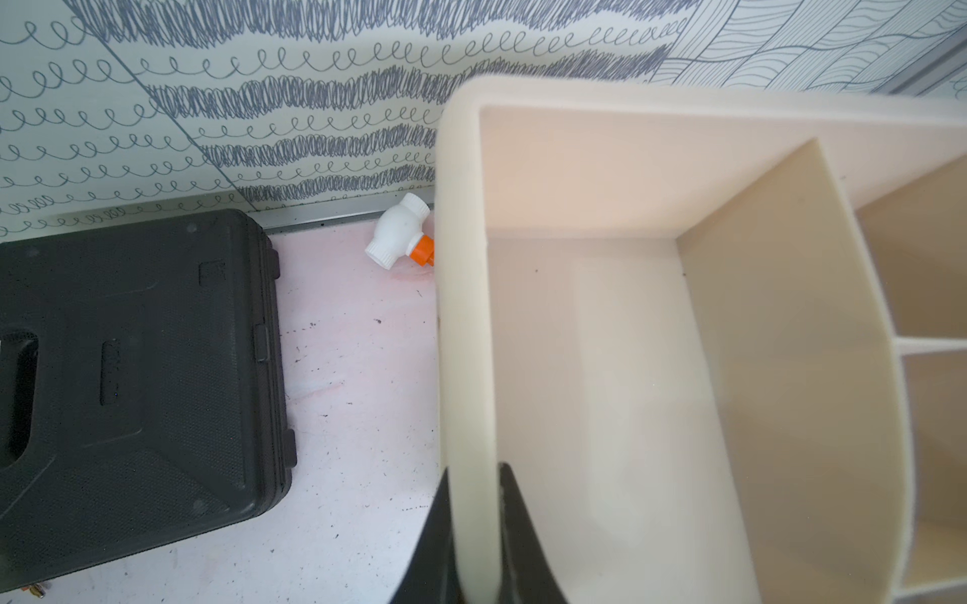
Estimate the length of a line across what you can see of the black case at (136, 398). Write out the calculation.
Real size ≈ 22.4 cm
Opposite edges: (121, 226), (150, 548)
Size in the image = √((150 − 121)² + (548 − 226)²) = 323 px
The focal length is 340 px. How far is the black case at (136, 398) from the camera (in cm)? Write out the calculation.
Depth = focal length × real size ÷ size in the image = 340 × 22.4 ÷ 323 = 23.6 cm
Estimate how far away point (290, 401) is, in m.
0.31
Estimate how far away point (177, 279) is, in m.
0.27
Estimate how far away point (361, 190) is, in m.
0.38
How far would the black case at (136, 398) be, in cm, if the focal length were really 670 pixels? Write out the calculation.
Depth = focal length × real size ÷ size in the image = 670 × 22.4 ÷ 323 = 46.5 cm
